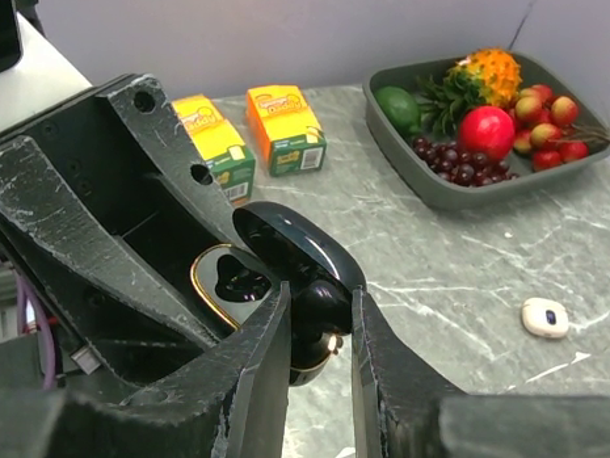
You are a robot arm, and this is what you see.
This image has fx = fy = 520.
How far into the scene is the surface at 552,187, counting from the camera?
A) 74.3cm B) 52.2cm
A
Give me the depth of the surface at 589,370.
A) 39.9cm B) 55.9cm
B
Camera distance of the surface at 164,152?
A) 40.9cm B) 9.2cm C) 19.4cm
C
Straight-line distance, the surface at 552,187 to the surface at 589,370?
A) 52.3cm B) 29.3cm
B
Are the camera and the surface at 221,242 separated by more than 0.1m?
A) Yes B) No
A
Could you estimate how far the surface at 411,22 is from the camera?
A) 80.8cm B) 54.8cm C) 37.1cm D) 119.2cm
A
